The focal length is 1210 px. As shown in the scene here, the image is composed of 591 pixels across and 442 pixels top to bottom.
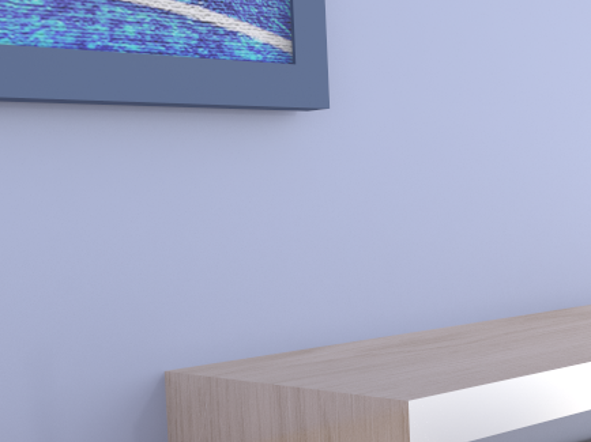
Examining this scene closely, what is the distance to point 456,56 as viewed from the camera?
6.69ft

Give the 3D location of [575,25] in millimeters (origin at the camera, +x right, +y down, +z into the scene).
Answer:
(529, -372, 2257)

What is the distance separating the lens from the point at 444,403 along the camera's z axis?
4.38 feet

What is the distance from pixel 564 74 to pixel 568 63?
25 millimetres

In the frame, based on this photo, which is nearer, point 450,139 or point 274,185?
point 274,185

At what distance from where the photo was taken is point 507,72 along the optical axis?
2125 mm

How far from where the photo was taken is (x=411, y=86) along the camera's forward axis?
1.97 metres

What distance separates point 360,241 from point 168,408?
0.42 meters

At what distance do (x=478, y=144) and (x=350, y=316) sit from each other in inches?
16.3

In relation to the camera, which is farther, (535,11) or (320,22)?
(535,11)

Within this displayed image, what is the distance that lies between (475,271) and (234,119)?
0.56m

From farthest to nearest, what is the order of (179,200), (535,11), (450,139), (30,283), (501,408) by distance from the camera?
(535,11) → (450,139) → (179,200) → (30,283) → (501,408)

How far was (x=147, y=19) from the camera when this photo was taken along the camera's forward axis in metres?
1.56

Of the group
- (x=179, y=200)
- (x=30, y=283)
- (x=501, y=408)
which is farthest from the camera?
(x=179, y=200)

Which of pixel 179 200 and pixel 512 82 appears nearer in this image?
pixel 179 200

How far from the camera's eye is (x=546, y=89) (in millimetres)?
2197

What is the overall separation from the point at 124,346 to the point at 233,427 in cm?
19

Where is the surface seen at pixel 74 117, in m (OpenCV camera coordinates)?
(-0.28, -0.13, 1.57)

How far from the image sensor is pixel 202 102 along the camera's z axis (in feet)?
5.29

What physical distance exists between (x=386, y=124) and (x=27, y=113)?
61 cm

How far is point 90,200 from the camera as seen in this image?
1585 mm

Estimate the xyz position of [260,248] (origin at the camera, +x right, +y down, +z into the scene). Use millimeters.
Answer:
(-49, 40, 1761)

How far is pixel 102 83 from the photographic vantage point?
152 cm
